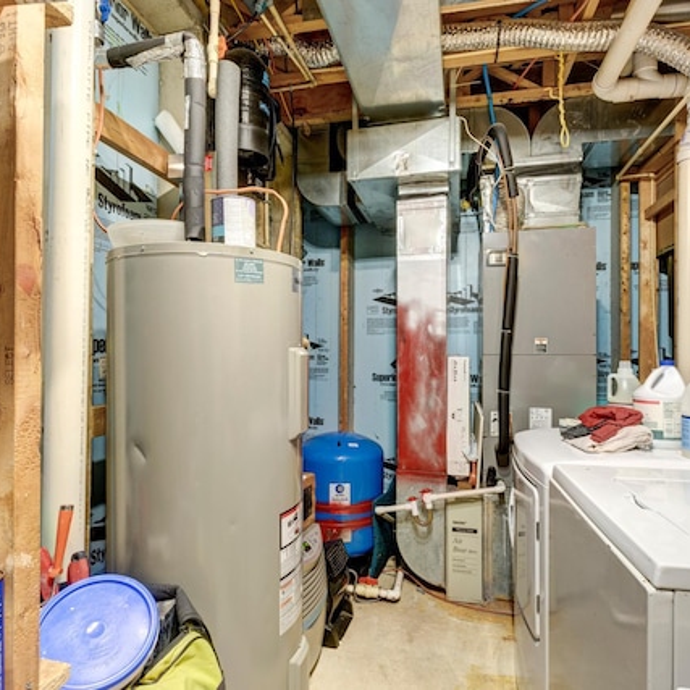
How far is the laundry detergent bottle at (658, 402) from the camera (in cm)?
154.9
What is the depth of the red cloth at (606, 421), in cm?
159.5
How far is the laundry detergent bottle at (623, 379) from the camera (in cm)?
196.7
